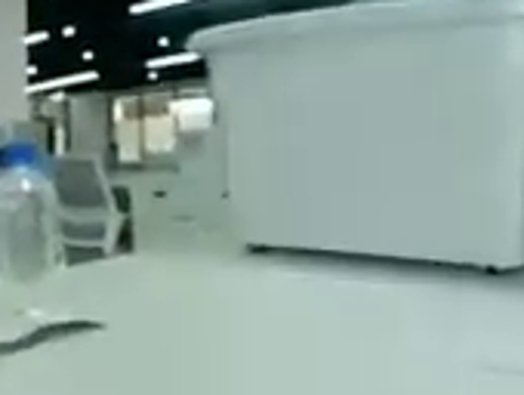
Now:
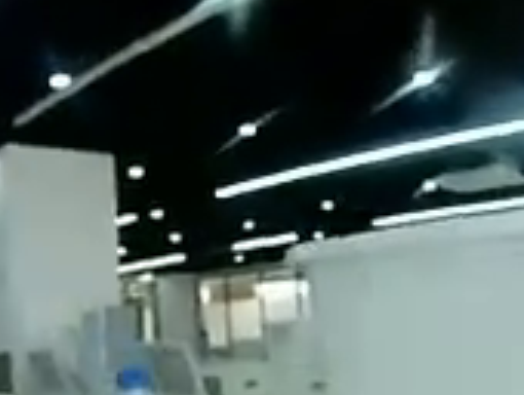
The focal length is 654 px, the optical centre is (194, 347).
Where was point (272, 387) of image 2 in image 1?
[182, 195]
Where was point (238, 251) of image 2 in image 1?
[152, 68]
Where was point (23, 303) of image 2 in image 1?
out of view
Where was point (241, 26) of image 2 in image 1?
out of view
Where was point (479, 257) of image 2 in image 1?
[392, 44]
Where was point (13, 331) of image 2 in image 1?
out of view
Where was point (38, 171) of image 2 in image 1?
out of view
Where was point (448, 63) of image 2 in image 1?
out of view
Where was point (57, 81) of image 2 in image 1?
out of view
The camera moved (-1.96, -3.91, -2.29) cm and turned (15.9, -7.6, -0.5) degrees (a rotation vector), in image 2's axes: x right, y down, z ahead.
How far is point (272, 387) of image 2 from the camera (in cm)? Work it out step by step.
Match in image 1: (182, 195)
Lens distortion: small
Corrected for the turn = (182, 195) rotated by (-15.9, 7.6, 0.5) degrees = (269, 379)
Parallax in y = 379 - 387 = -8 px, too small to triangulate
Depth by eye ≈ 311.4 cm
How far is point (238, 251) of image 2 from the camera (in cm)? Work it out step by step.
Match in image 1: (152, 68)
Lens distortion: too large to triangulate
Depth by eye ≈ 532.6 cm
